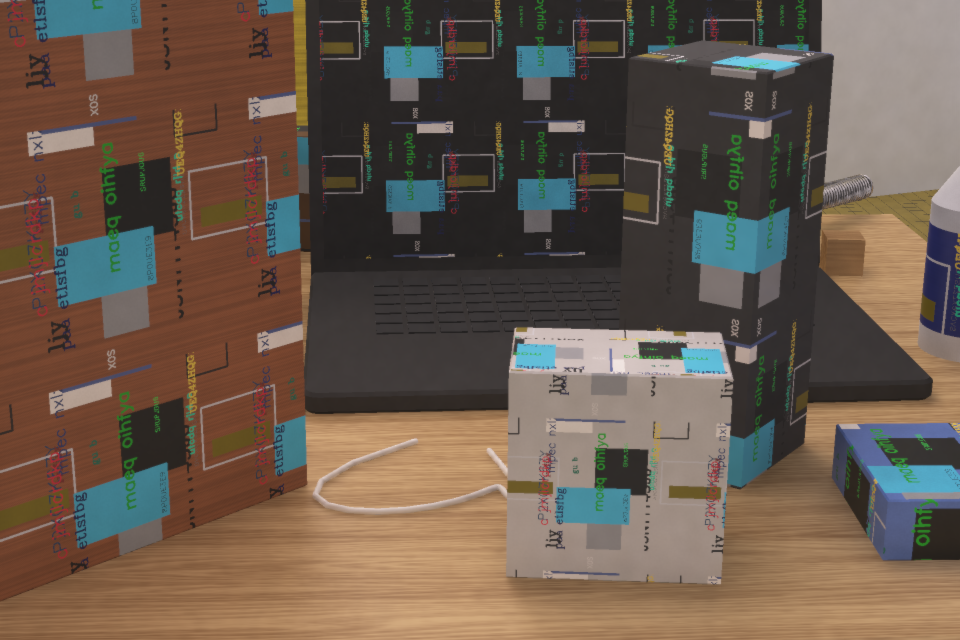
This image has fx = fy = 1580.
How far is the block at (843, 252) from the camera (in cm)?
108.8
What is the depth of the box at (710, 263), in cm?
79.0
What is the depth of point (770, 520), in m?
0.720
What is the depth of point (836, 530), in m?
0.711
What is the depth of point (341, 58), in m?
1.039
